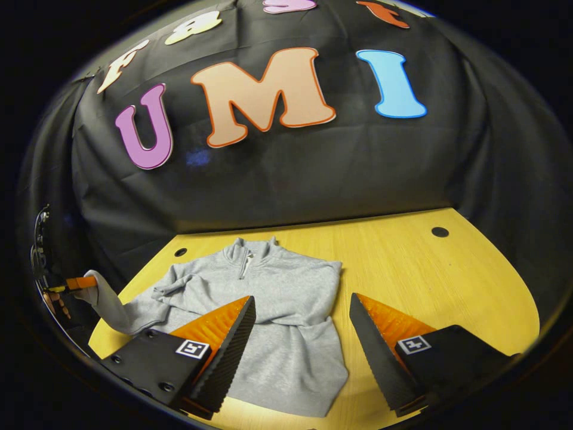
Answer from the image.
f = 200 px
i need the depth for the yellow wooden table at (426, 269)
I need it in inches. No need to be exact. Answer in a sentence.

The z-distance from the camera to the yellow wooden table at (426, 269) is 13 inches.

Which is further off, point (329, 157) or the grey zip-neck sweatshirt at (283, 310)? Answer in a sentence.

Of the pair point (329, 157) and the grey zip-neck sweatshirt at (283, 310), the one farther out is point (329, 157).

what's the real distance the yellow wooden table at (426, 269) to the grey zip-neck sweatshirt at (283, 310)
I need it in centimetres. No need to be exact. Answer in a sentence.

The grey zip-neck sweatshirt at (283, 310) lies at a distance from the yellow wooden table at (426, 269) of about 32 centimetres.

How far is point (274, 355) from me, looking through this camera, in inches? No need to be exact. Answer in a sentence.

From where the picture was taken, point (274, 355) is about 9 inches away.

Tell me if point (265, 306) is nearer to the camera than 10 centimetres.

nope

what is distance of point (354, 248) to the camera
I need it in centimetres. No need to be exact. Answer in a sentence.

Looking through the camera, point (354, 248) is about 46 centimetres away.

